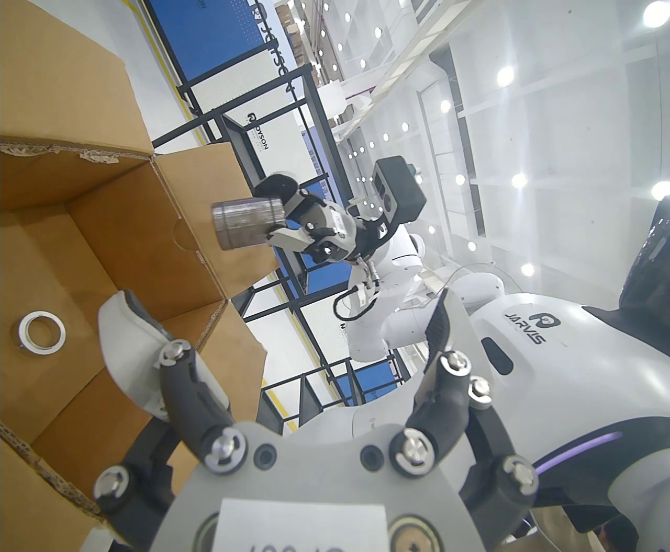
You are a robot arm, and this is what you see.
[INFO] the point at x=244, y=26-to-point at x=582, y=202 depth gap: 113.6 centimetres
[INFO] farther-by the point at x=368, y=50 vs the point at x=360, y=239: 424.9 centimetres
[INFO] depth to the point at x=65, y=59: 19.5 centimetres
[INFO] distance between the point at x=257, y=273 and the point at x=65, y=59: 34.1 centimetres
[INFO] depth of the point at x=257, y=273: 45.3 centimetres
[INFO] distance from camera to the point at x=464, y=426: 6.8 centimetres
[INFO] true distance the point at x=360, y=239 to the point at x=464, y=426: 28.2 centimetres
